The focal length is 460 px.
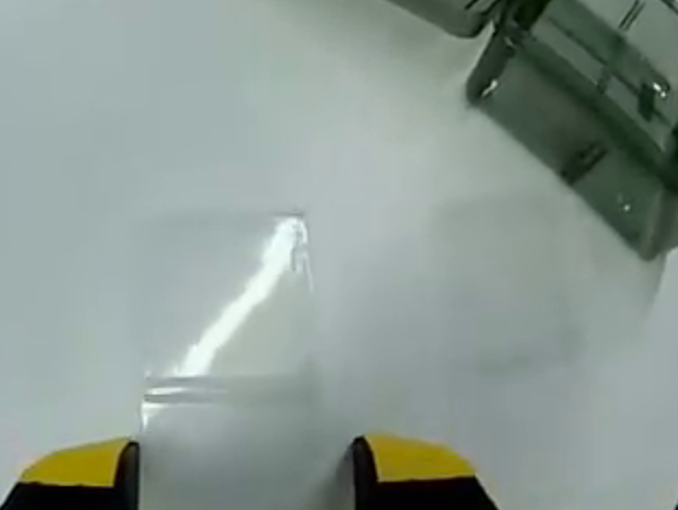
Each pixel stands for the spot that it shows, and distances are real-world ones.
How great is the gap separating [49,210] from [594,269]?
0.665ft

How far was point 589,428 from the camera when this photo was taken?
142 mm

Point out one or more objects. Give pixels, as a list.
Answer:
- flat clear divider (232, 304)

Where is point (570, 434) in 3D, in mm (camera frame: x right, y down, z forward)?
(85, 62, 140)

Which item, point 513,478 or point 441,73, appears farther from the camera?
point 441,73

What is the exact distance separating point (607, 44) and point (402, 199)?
18.7 centimetres

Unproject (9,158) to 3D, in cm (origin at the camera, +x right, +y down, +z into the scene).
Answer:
(-11.9, -3.6, 13.4)

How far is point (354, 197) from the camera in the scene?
0.503ft

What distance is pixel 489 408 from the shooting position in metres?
0.138

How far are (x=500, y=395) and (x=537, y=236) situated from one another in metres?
0.060

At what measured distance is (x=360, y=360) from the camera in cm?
13.6

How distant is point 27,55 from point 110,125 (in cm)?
6.4

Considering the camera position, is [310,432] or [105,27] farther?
[105,27]

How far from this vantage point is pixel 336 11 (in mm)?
184

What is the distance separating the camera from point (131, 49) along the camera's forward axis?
159 mm

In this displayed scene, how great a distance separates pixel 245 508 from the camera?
11.5 centimetres

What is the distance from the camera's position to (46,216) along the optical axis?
0.130m
